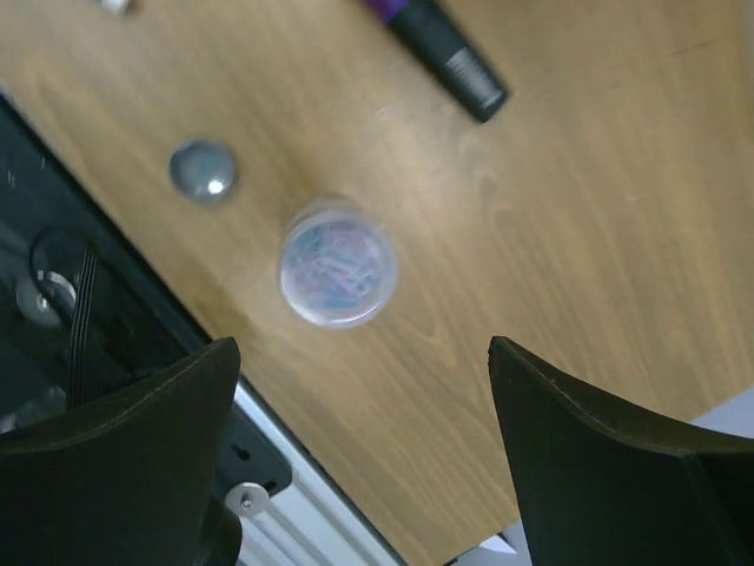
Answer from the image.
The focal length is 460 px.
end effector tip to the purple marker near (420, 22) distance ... 169 mm
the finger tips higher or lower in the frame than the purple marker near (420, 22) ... lower
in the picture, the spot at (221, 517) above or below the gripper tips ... below
